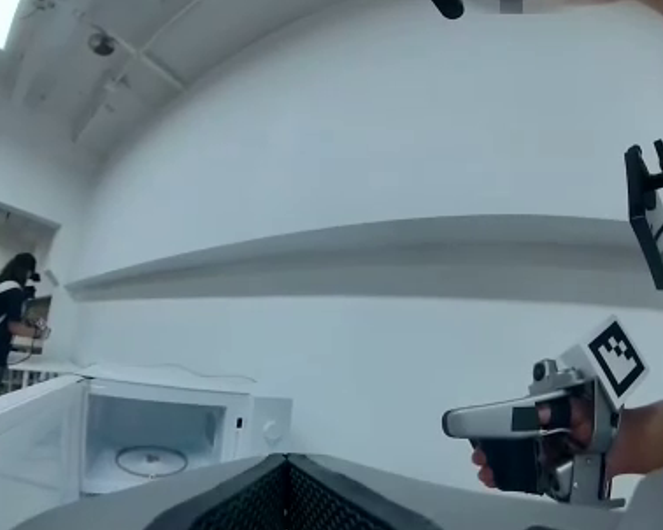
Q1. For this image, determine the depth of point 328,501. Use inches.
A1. Approximately 2.4 in.

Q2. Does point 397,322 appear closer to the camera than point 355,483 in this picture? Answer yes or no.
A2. no

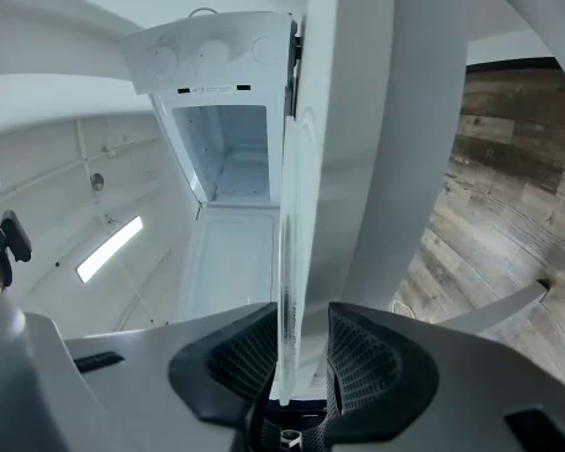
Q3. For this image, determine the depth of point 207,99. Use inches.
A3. Approximately 10.5 in.

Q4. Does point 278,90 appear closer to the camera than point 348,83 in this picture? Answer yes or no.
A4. no

